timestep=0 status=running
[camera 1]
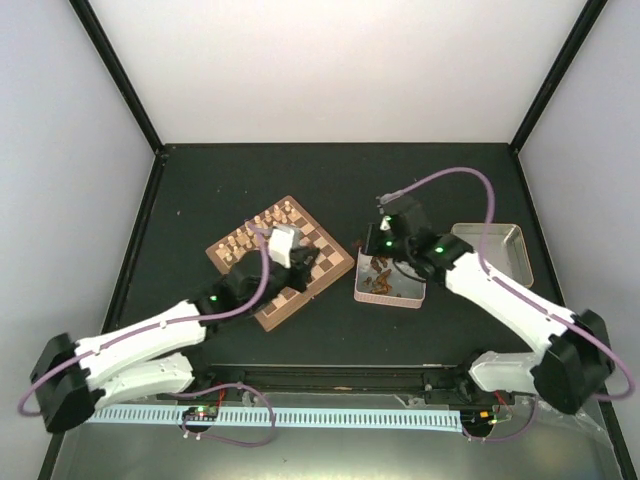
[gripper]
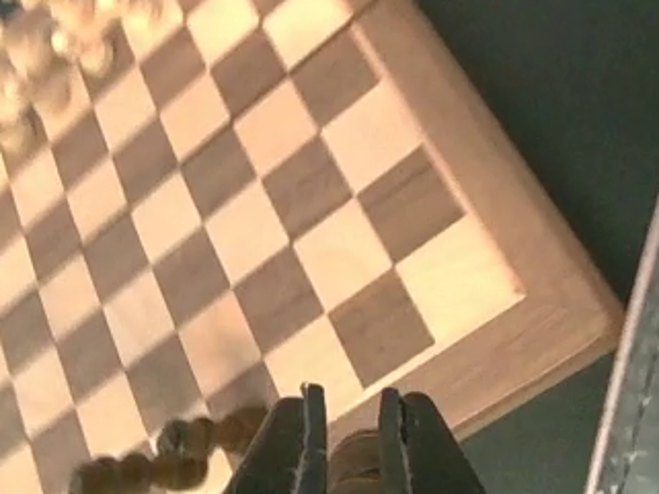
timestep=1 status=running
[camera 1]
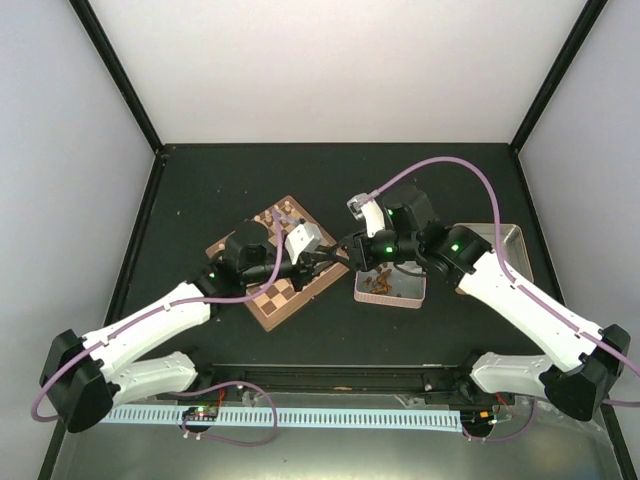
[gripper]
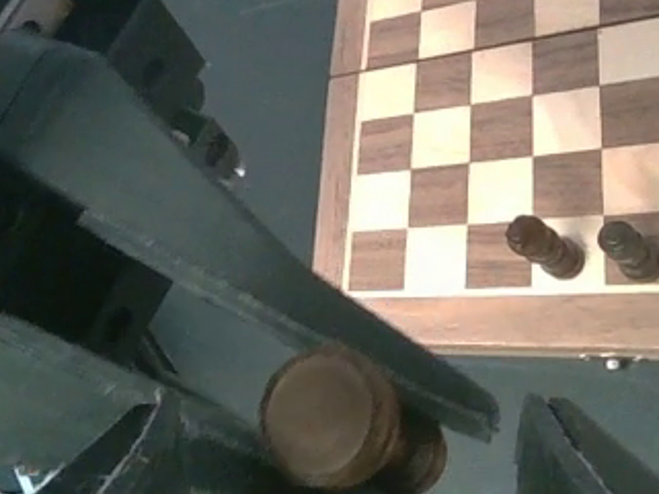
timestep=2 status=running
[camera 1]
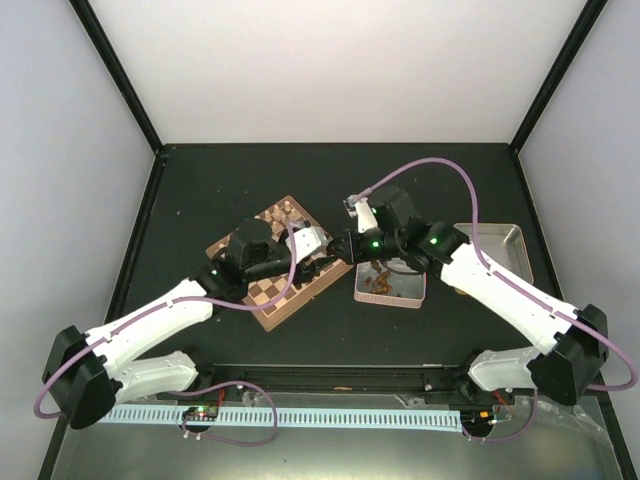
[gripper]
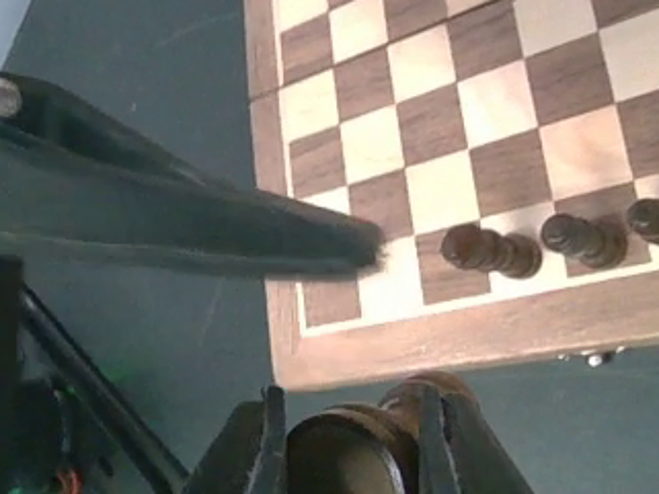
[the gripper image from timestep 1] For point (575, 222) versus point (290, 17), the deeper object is point (290, 17).
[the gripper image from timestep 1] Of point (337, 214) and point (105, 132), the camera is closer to point (105, 132).
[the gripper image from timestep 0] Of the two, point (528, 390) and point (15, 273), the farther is point (15, 273).
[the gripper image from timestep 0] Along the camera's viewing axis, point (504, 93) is 28.8 cm out.
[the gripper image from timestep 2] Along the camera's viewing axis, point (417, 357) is 33.1 cm out.
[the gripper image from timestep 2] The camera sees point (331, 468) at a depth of 7.7 cm.
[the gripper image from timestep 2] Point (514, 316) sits 30.8 cm from the camera.
